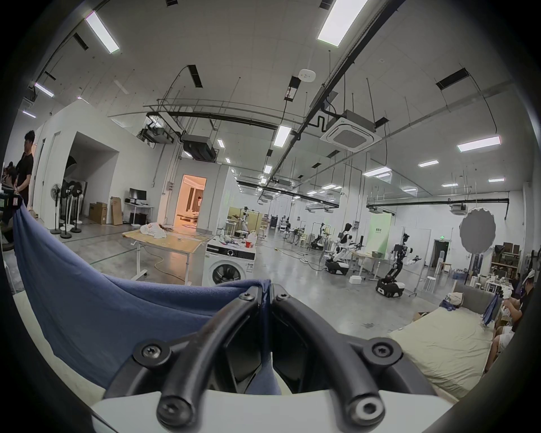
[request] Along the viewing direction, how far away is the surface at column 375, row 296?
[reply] Somewhere near 2.85 m.
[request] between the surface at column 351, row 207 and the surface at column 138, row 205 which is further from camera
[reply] Probably the surface at column 351, row 207.
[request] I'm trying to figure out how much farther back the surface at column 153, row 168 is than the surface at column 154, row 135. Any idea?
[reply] Around 0.92 m deeper.
